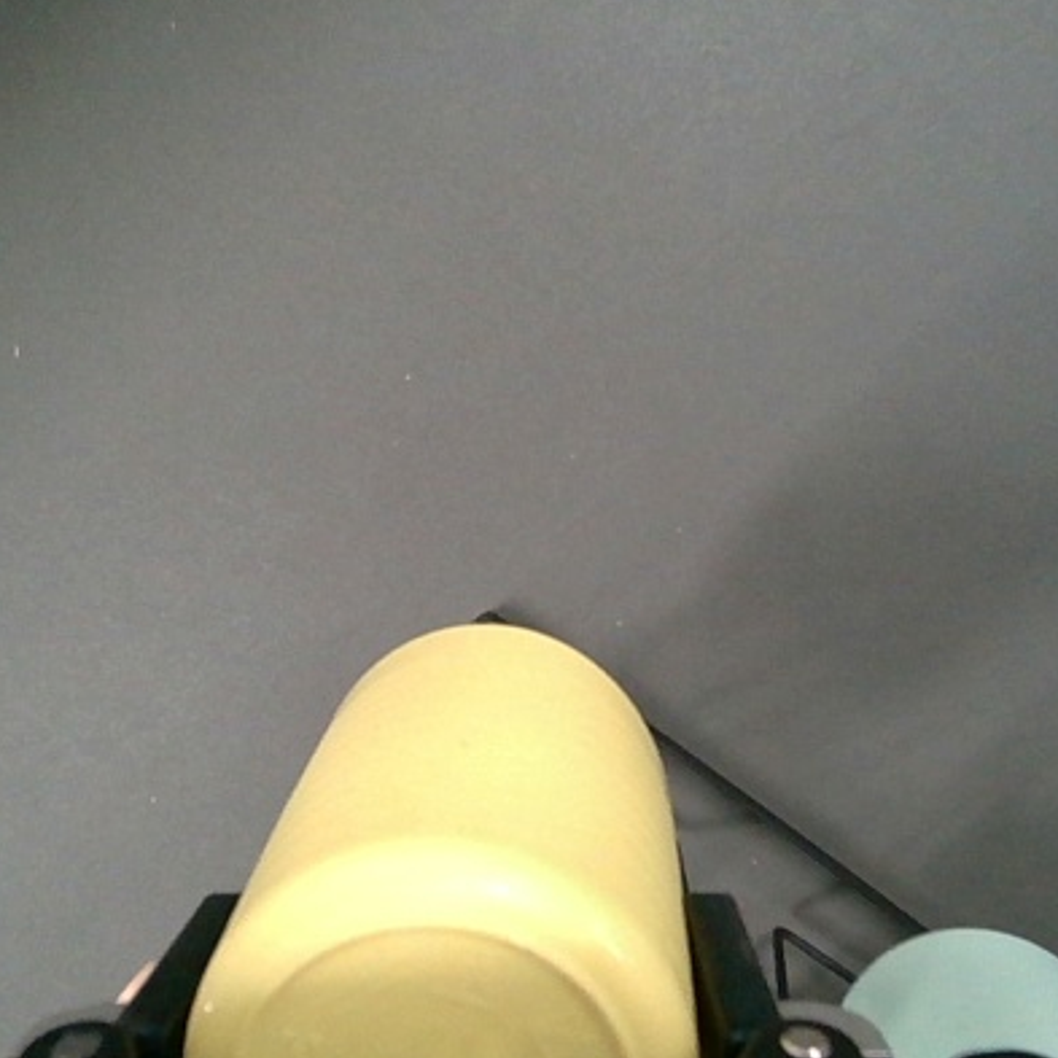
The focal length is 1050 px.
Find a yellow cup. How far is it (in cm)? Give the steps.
Position in the image: (440, 1035)
Endpoints: (230, 927), (682, 927)
Size in pixels = 682 - 230 = 452 px
Actual size: about 5.6 cm
Distance = focal length * actual size / size in pixels = 1050 * 5.6 / 452 = 13.0 cm
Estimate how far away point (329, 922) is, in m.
0.121
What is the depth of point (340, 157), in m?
0.340
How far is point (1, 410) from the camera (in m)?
0.359
